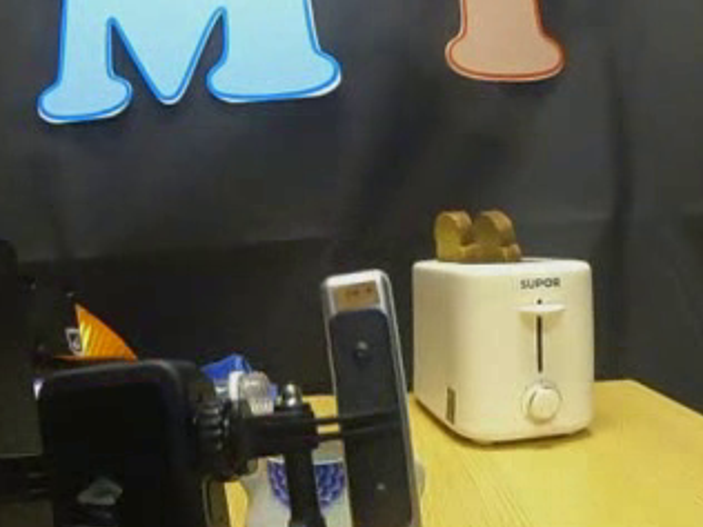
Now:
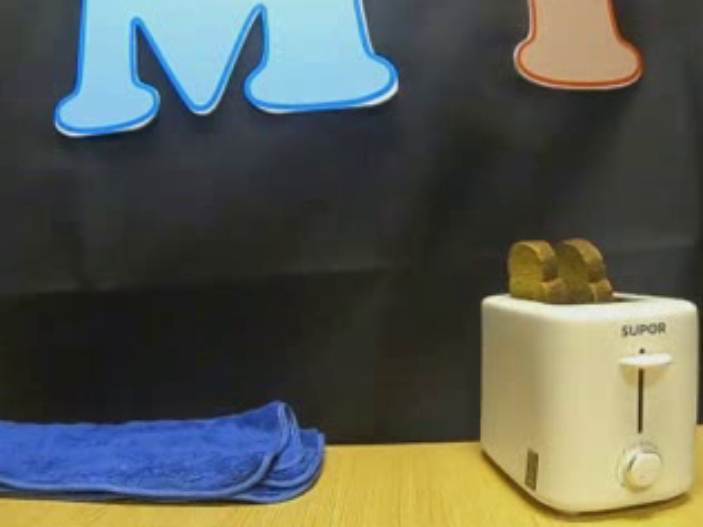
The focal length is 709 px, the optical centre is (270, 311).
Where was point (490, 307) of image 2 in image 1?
[419, 270]
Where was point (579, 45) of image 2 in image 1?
[505, 41]
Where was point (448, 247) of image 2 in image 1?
[386, 221]
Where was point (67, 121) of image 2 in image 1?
[49, 109]
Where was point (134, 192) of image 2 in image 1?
[108, 173]
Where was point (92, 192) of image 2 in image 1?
[70, 173]
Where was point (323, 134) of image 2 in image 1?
[275, 121]
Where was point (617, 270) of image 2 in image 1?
[531, 238]
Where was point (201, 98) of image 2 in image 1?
[168, 90]
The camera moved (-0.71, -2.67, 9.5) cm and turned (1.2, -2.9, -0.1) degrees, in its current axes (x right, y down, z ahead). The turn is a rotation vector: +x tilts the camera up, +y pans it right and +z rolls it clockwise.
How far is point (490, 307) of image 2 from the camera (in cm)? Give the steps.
Same point in image 1: (419, 270)
Lens distortion: too large to triangulate
Depth ≈ 59.3 cm
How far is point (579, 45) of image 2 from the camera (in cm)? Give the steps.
Same point in image 1: (505, 41)
Lens distortion: too large to triangulate
Depth ≈ 64.5 cm
